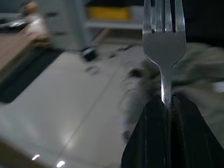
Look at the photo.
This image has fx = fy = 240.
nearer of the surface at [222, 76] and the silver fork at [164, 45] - the silver fork at [164, 45]
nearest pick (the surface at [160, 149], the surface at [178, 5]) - the surface at [160, 149]
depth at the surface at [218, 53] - 56 cm
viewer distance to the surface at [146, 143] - 7 cm
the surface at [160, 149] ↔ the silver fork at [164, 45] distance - 6 cm
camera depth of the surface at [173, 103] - 10 cm
